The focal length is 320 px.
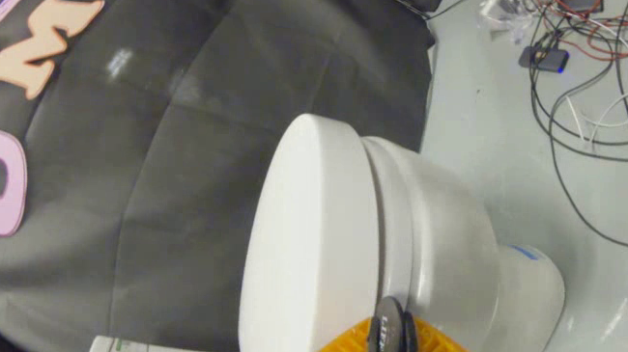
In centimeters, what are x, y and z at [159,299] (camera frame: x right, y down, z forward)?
(-38.2, 31.0, 62.8)

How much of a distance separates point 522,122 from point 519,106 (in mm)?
45

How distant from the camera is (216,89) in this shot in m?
0.72

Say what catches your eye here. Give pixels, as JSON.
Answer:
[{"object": "closed toilet lid", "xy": [307, 247]}]

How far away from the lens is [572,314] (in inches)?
10.32

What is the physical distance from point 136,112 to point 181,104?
114 mm

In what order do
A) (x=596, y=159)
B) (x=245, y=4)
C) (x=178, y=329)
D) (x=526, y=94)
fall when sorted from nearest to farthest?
(x=596, y=159) → (x=526, y=94) → (x=178, y=329) → (x=245, y=4)

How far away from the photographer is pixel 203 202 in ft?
2.29

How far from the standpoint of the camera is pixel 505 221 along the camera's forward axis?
0.44 meters

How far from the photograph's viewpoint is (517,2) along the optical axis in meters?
0.52

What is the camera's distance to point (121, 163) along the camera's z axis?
631 mm

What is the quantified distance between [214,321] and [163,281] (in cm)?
16.6

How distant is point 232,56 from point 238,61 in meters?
0.02

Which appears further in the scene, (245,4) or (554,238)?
(245,4)

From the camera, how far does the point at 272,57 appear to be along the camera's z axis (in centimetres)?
77.8

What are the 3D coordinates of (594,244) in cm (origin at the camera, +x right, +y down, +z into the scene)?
(34.7, 9.4, 27.3)

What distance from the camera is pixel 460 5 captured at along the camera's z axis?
2.672 ft

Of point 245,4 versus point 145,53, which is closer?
point 145,53
